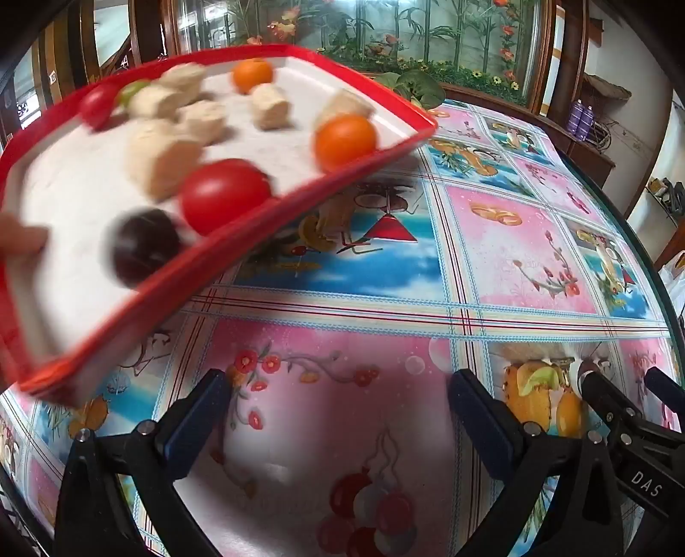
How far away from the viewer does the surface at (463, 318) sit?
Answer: 129 mm
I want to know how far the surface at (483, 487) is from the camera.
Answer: 78 mm
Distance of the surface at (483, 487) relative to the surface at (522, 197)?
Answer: 256 mm
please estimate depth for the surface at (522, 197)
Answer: 207 mm
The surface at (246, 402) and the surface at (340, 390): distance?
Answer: 42 mm
